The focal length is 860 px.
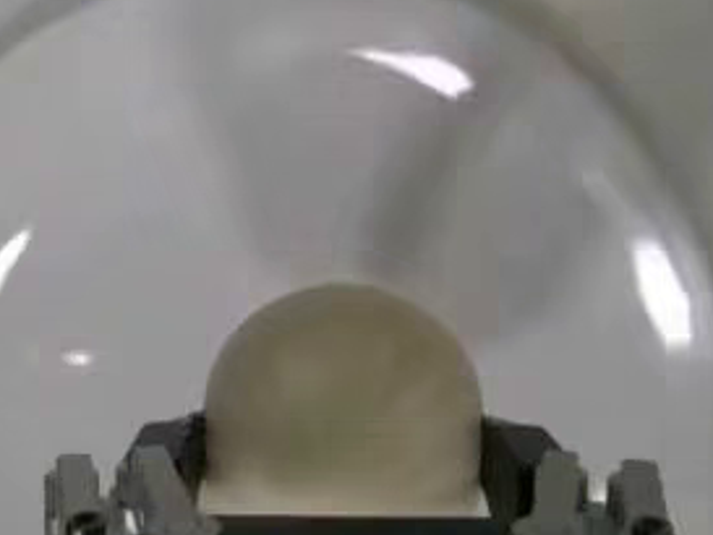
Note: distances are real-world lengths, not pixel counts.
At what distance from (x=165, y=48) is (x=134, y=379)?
0.397 feet

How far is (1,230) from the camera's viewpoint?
29.7cm

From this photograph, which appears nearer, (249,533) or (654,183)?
(249,533)

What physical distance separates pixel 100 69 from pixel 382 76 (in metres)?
0.098

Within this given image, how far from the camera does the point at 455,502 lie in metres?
0.223

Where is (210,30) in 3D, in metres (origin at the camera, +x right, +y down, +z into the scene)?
(-0.051, -0.082, 0.290)

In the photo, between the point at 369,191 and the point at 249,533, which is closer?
the point at 249,533

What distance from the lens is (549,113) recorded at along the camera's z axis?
0.302 meters

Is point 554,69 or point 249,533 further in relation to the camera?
point 554,69

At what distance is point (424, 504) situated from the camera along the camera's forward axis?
22.0 centimetres

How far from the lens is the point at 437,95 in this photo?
304mm

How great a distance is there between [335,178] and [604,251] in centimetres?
10.2

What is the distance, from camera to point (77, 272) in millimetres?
306

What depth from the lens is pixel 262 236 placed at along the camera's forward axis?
312 millimetres

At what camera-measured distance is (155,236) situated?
30.8 centimetres

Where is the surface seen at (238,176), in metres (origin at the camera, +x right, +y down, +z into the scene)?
(-0.043, -0.033, 0.308)

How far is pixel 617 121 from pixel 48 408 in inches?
9.02

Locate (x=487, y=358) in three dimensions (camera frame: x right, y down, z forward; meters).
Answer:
(0.048, 0.034, 0.328)

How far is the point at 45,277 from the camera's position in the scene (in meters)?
0.305

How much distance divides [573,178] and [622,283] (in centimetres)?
4.4

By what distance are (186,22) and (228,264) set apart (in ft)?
0.287
